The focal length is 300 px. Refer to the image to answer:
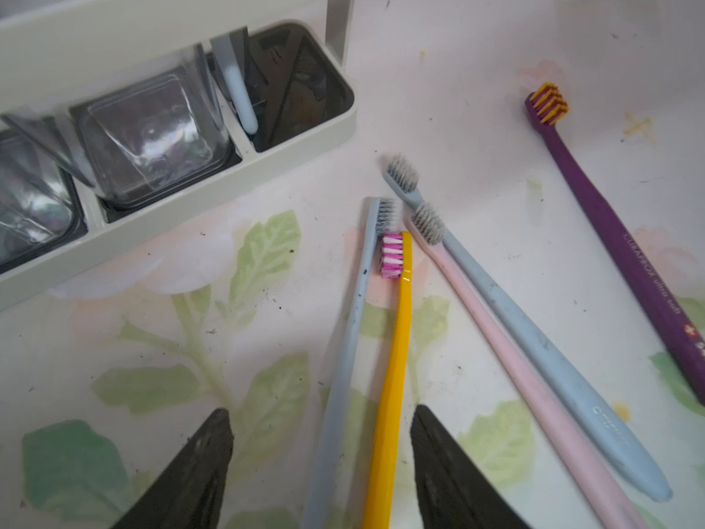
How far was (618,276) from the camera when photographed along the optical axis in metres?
0.181

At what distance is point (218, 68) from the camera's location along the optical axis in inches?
5.22

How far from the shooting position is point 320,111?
0.554 ft

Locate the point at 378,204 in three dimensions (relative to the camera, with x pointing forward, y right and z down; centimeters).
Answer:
(16.9, 1.3, -3.1)

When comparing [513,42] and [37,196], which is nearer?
[37,196]

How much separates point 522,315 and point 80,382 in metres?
0.210

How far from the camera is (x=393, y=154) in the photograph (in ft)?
0.610

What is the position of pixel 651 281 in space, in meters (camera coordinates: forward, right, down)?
(0.173, 0.153, 0.008)

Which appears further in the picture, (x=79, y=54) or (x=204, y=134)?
(x=204, y=134)

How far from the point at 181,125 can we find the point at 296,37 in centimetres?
9.2

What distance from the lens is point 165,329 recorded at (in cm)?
13.7

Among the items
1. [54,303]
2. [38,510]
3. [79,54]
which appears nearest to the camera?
[79,54]

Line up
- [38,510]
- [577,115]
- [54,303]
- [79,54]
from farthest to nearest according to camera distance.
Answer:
[577,115] > [54,303] > [38,510] > [79,54]

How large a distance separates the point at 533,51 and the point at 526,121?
0.216ft

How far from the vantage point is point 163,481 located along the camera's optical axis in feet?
0.212

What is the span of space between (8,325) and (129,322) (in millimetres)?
55

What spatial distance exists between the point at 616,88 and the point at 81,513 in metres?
0.379

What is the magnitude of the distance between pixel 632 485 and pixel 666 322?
75 mm

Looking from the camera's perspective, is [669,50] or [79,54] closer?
[79,54]

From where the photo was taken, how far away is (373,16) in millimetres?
222

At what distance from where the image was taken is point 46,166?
0.415ft

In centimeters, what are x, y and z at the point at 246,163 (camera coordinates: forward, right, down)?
(14.9, -5.5, -4.9)

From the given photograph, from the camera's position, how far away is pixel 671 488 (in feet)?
0.487
